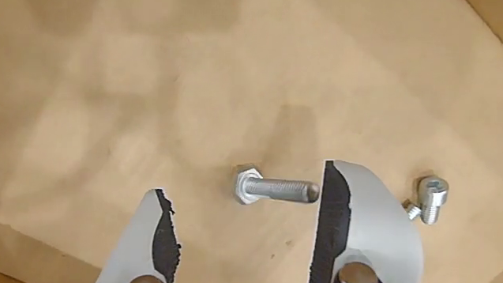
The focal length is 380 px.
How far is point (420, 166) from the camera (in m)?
0.167
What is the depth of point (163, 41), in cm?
13.2
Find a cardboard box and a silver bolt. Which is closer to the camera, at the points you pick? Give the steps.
Cardboard box: pixel (54, 9), depth ≈ 12.3 cm
Silver bolt: pixel (433, 189), depth ≈ 16.7 cm
Comparison: 12.3 < 16.7
Closer: cardboard box
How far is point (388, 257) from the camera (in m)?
0.093
